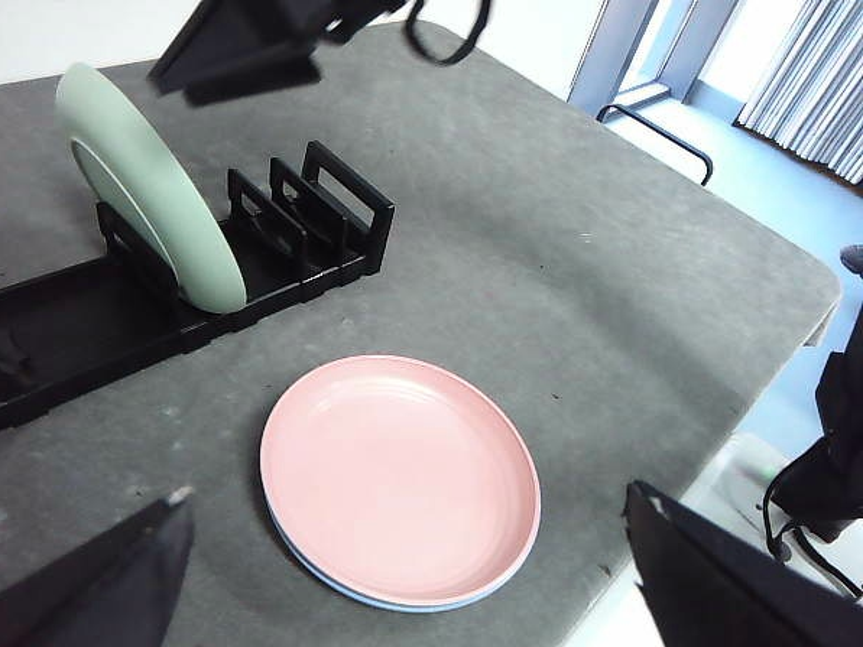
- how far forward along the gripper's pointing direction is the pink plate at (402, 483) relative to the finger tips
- 31.2 centimetres.
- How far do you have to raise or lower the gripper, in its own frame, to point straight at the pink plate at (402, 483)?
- Down 19.1 centimetres.
